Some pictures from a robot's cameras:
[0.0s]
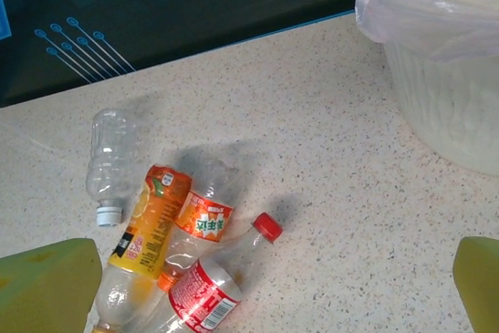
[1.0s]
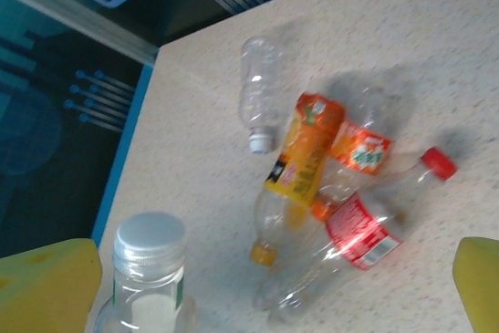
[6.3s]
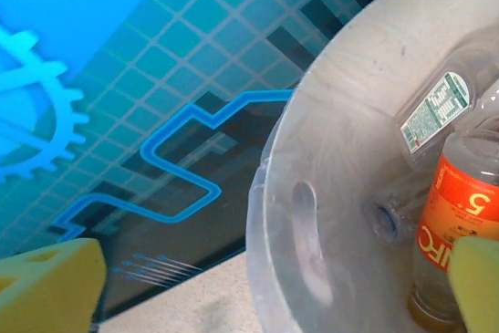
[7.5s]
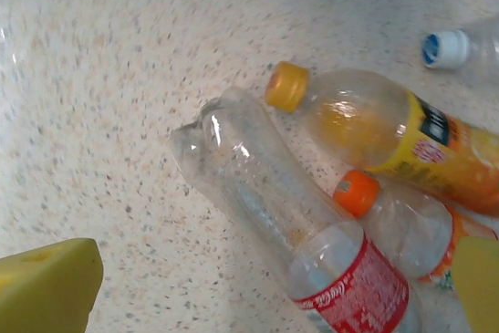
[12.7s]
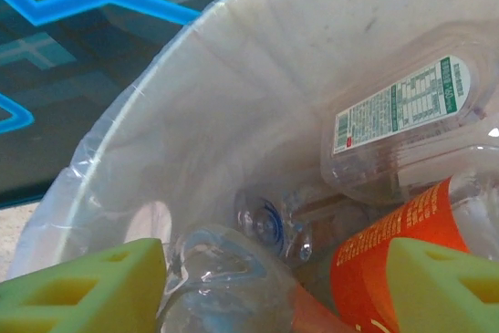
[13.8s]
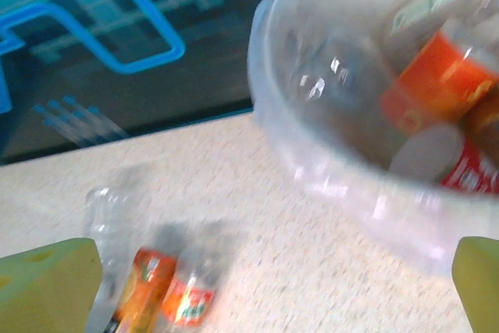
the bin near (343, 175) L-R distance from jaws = 1.4 in right.
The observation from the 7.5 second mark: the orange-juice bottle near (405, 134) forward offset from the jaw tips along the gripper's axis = 4.9 in.
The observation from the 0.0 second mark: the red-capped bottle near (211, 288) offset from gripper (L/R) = 2.3 in left.
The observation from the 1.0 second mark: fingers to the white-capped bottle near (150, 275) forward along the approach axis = 2.6 in.
